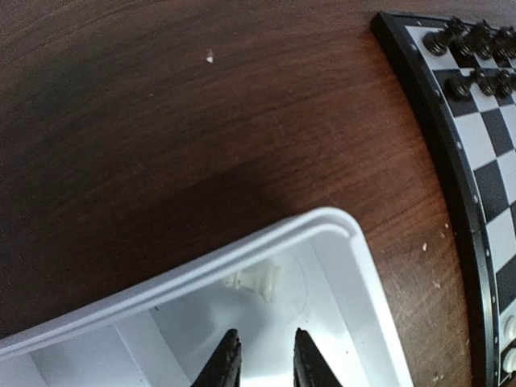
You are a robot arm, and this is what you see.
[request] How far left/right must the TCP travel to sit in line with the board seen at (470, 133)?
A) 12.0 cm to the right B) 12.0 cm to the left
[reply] A
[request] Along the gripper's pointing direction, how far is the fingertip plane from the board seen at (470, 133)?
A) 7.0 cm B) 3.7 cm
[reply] A
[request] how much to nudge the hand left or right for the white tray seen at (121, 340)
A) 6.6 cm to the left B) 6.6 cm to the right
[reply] A
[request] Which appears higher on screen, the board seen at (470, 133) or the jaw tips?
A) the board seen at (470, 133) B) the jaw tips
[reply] A
